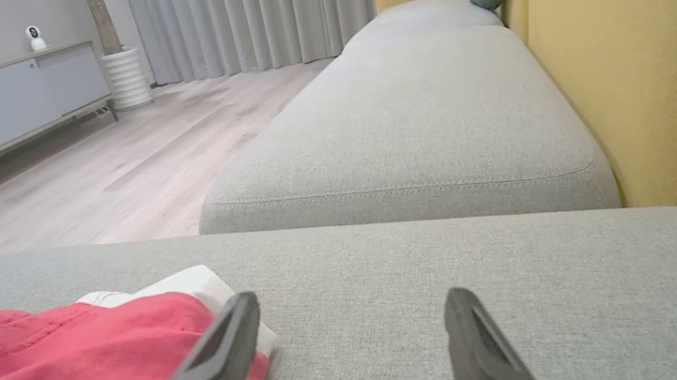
the surface at (533, 127) behind the surface at (527, 326) (depth) ... 15 inches
nearer to lens (the surface at (524, 165) / the surface at (280, 349)) ... the surface at (280, 349)
deeper object, the surface at (80, 370) vs the surface at (569, 262) ... the surface at (569, 262)
the surface at (515, 327) depth (from camera) ... 10 inches
